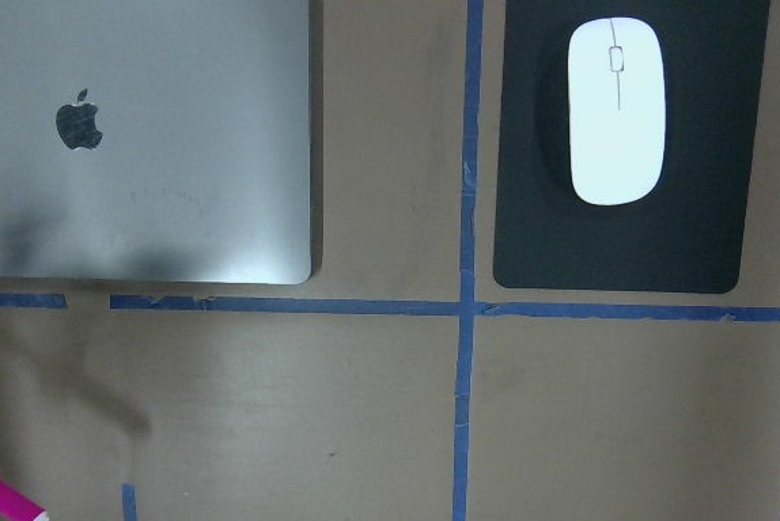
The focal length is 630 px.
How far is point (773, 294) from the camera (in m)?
0.428
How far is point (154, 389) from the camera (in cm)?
45.6
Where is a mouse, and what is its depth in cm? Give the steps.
Position in the image: (617, 125)
Edge pixels: (570, 110), (665, 110)
Apparent size = 665 - 570 = 95 px
Physical size: about 5.8 cm
Depth = focal length * physical size / apparent size = 630 * 5.8 / 95 = 38.5 cm
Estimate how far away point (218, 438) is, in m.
0.461
